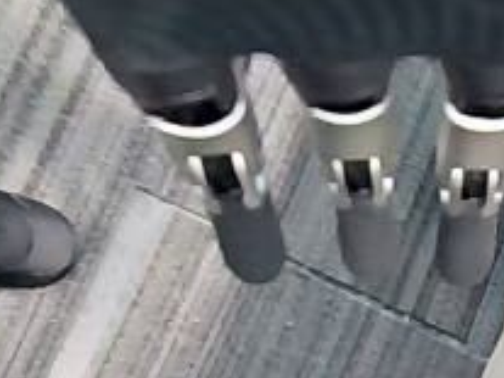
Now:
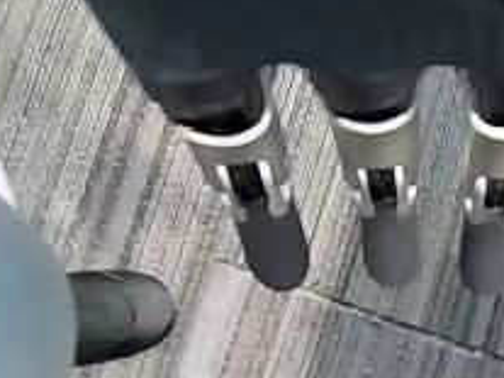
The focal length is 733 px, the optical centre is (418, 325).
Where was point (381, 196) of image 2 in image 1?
moved
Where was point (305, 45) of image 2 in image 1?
on the gripper
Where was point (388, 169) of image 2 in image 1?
moved
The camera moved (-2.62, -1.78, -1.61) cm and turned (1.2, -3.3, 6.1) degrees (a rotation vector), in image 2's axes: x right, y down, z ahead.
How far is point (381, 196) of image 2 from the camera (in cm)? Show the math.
In image 1: it moved, so can't triangulate
Depth ≈ 17.2 cm
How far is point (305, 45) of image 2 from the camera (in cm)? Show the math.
In image 1: it moves with the camera, so can't triangulate
Depth ≈ 8.8 cm
